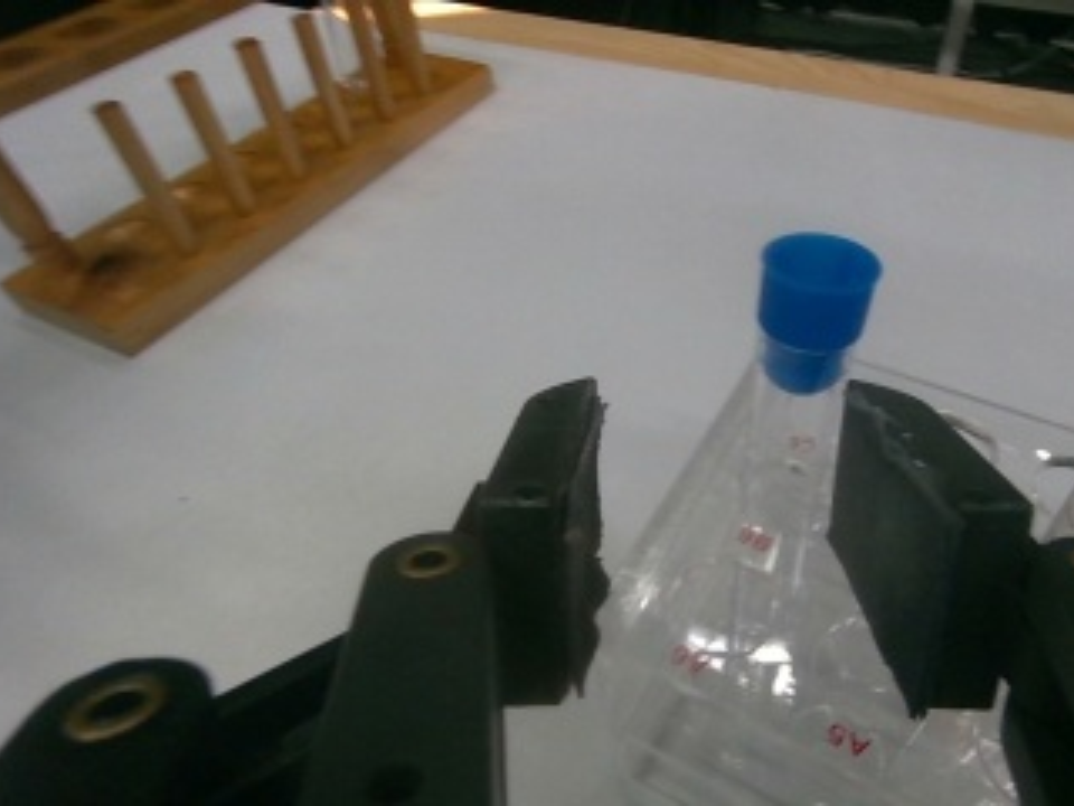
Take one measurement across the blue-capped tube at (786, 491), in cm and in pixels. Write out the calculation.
Real size ≈ 6.1 cm
Edge pixels: (765, 630), (826, 235)
Size in pixels = sqrt((826 - 765)^2 + (630 - 235)^2) = 400 px
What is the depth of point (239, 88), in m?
0.42
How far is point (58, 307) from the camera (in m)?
0.27
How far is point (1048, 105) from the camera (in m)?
0.41
